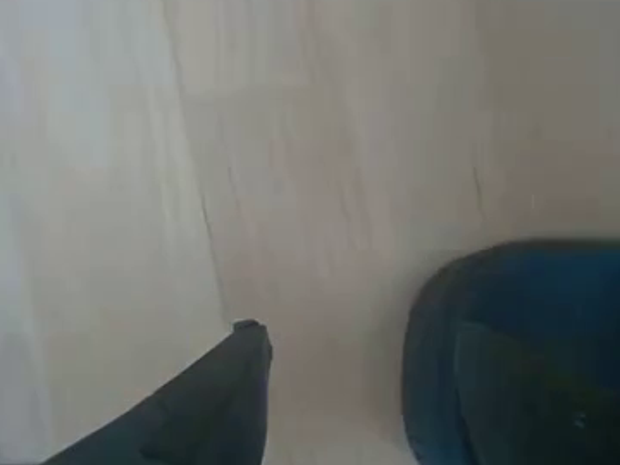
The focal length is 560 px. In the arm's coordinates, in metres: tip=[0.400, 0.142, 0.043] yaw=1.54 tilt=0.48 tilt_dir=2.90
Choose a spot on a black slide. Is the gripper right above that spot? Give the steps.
Black slide: at (436, 369)
Going straight down, the gripper lands at: (335, 341)
Error right in the picture ≈ 0.026 m
Error up in the picture ≈ -0.007 m
Picture right, in the arm's axes = (cos(yaw), sin(yaw)) = (cos(1.54), sin(1.54)) = (0.031, 1.000)
Picture up, in the arm's axes = (-sin(yaw), cos(yaw)) = (-1.000, 0.031)
Move = error right · picture right + error up · picture up = 0.026 · (0.031, 1.000) + (-0.007) · (-1.000, 0.031) = (0.008, 0.026) m
Goal = tip + move = (0.400, 0.142) + (0.008, 0.026) = (0.408, 0.168) m
Distance to move = √(0.008² + 0.026²) = 0.027 m
Lined up (within 0.02 m)? 0.027 ≥ 0.02, so no
